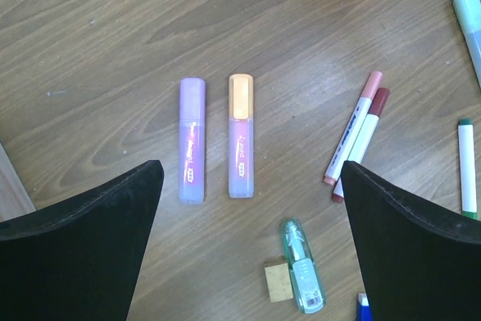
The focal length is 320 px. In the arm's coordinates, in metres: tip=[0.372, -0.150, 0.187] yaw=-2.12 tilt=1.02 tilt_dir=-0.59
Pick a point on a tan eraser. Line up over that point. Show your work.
Tan eraser: at (277, 273)
Going straight down, the gripper lands at: (248, 171)
Gap right in the image ≈ 0.027 m
Gap up in the image ≈ -0.094 m
Image right, in the arm's axes = (cos(yaw), sin(yaw)) = (cos(-2.12), sin(-2.12)) = (-0.522, -0.853)
Image up, in the arm's axes = (-sin(yaw), cos(yaw)) = (0.853, -0.522)
Move = gap right × image right + gap up × image up = 0.027 × (-0.522, -0.853) + (-0.094) × (0.853, -0.522) = (-0.094, 0.026) m
Goal = tip + move = (0.372, -0.150) + (-0.094, 0.026) = (0.278, -0.124) m
Distance to move = √((-0.094)² + 0.026²) = 0.098 m
Lined up to begin with (within 0.02 m)? 0.098 ≥ 0.02, so no
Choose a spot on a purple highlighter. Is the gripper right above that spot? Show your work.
Purple highlighter: at (192, 124)
Going straight down, the gripper lands at: (248, 171)
Gap right in the image ≈ -0.052 m
Gap up in the image ≈ 0.043 m
Image right, in the arm's axes = (cos(yaw), sin(yaw)) = (cos(-2.12), sin(-2.12)) = (-0.522, -0.853)
Image up, in the arm's axes = (-sin(yaw), cos(yaw)) = (0.853, -0.522)
Move = gap right × image right + gap up × image up = -0.052 × (-0.522, -0.853) + 0.043 × (0.853, -0.522) = (0.064, 0.022) m
Goal = tip + move = (0.372, -0.150) + (0.064, 0.022) = (0.436, -0.128) m
Distance to move = √(0.064² + 0.022²) = 0.068 m
Lined up (within 0.02 m)? 0.068 ≥ 0.02, so no
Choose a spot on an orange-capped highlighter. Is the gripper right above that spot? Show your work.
Orange-capped highlighter: at (241, 82)
Going straight down, the gripper lands at: (248, 171)
Gap right in the image ≈ -0.007 m
Gap up in the image ≈ 0.084 m
Image right, in the arm's axes = (cos(yaw), sin(yaw)) = (cos(-2.12), sin(-2.12)) = (-0.522, -0.853)
Image up, in the arm's axes = (-sin(yaw), cos(yaw)) = (0.853, -0.522)
Move = gap right × image right + gap up × image up = -0.007 × (-0.522, -0.853) + 0.084 × (0.853, -0.522) = (0.075, -0.038) m
Goal = tip + move = (0.372, -0.150) + (0.075, -0.038) = (0.447, -0.188) m
Distance to move = √(0.075² + (-0.038)²) = 0.084 m
Lined up (within 0.02 m)? 0.084 ≥ 0.02, so no
